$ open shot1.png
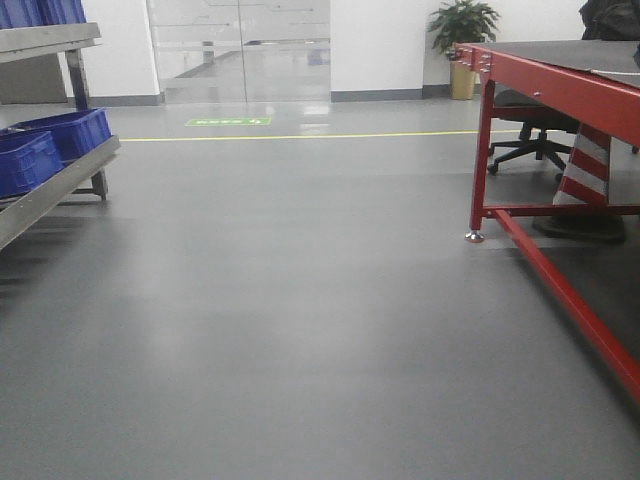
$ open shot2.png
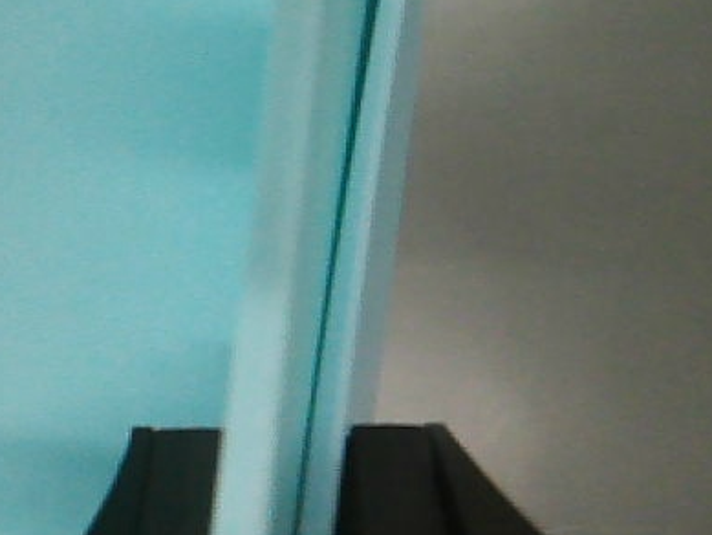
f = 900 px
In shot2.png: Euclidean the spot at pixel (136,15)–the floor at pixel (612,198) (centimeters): 134.4
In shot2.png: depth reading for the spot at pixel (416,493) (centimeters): 10.3
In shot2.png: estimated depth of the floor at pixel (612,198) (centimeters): 148.3
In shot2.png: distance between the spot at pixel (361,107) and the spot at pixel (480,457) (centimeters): 118.5
